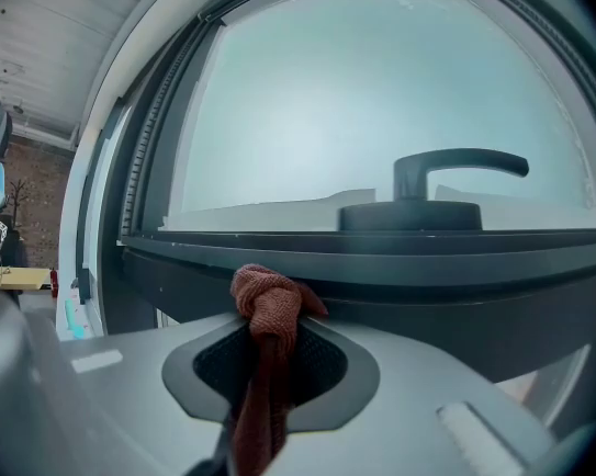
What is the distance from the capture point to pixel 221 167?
22.8 cm

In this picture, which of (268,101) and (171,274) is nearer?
(171,274)

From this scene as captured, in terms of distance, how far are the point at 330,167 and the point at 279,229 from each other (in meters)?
0.090

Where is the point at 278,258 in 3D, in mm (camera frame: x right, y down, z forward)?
(-11, 12, 96)

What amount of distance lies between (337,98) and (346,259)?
20.9 centimetres

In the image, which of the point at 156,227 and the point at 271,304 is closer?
the point at 271,304

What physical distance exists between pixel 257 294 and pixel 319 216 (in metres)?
0.110

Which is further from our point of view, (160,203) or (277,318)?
(160,203)

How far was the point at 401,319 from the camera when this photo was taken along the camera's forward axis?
0.093 metres

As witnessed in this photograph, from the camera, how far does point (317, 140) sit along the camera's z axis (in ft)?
0.584

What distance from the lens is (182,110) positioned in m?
0.262

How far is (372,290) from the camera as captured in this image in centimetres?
8.6

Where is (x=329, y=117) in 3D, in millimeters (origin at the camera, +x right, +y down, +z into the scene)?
(42, -145, 174)

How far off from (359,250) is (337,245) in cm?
1.4

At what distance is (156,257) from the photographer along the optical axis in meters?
0.165

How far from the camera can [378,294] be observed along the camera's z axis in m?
0.087

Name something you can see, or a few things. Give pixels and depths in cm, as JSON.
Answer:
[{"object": "cloth", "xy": [271, 293], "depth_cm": 8.7}]

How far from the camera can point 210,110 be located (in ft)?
0.832
